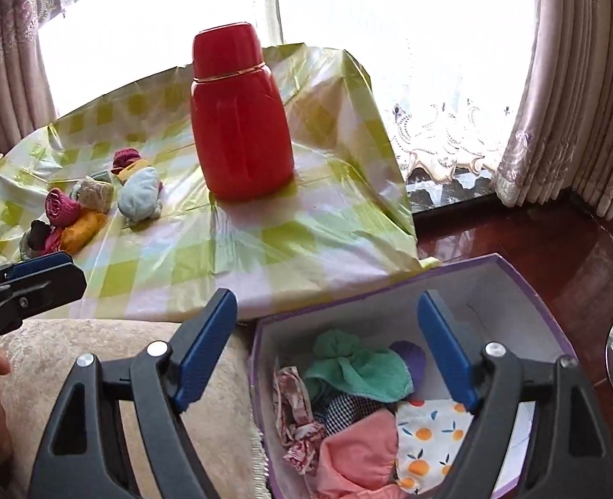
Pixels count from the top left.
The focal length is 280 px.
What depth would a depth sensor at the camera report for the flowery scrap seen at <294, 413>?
about 25.4 cm
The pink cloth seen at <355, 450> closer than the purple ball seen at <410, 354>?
yes
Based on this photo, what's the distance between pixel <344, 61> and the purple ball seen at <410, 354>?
about 41.3 cm
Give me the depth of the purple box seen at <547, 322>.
about 22.3 cm
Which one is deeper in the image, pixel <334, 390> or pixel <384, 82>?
pixel <384, 82>
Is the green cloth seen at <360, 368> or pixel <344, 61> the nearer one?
the green cloth seen at <360, 368>
